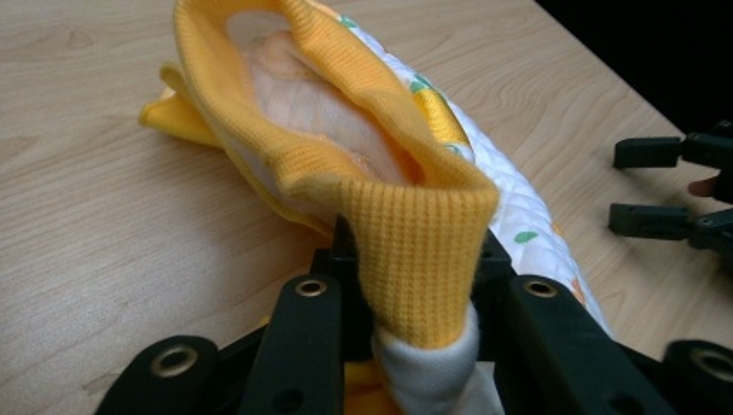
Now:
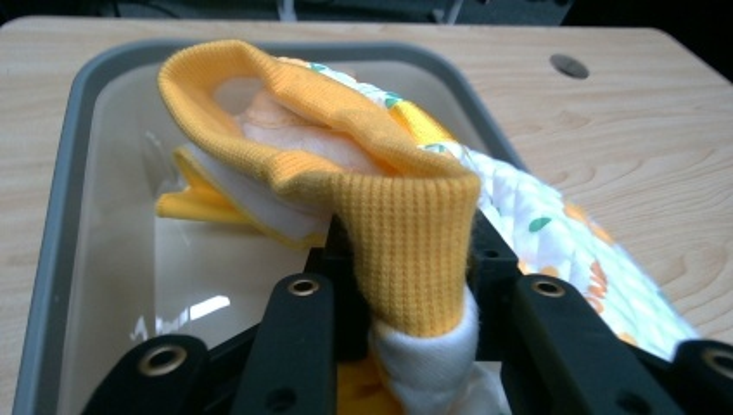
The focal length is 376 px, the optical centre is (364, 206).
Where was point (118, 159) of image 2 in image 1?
out of view
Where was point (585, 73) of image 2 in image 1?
out of view
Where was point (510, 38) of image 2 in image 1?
out of view
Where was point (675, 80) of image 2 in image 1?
out of view
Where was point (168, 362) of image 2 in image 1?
on the gripper
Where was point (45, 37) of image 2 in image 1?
out of view
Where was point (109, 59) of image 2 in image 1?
out of view
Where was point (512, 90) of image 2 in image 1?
out of view
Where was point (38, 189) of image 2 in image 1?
out of view
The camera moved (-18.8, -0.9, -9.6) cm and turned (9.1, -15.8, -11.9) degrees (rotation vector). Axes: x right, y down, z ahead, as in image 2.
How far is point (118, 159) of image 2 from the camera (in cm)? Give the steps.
Match in image 1: out of view, so can't triangulate
Depth ≈ 17.7 cm
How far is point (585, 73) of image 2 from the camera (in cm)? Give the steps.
Match in image 1: out of view, so can't triangulate
Depth ≈ 43.3 cm
